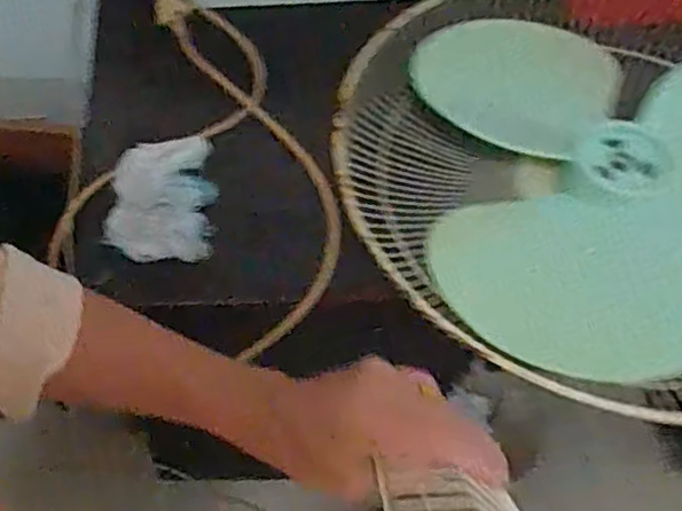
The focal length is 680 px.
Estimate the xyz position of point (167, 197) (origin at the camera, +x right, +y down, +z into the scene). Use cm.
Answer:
(-14.7, -4.8, 55.4)

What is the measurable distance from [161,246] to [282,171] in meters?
0.130

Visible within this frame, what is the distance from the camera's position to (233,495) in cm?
115.0

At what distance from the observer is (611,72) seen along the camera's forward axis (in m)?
0.760

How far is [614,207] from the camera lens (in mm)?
628

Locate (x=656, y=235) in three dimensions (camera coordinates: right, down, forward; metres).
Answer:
(0.232, -0.013, 0.615)

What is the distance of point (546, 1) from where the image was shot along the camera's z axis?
0.777 m

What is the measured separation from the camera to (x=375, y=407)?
33.6 centimetres

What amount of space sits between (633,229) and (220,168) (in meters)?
0.337

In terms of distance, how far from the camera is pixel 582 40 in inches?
30.13

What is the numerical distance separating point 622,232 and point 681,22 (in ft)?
0.909

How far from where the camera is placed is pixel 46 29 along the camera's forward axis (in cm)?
96.1

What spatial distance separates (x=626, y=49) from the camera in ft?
2.535

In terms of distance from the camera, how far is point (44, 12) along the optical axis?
0.930 metres

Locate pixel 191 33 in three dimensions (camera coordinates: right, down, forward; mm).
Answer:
(-162, -233, 715)
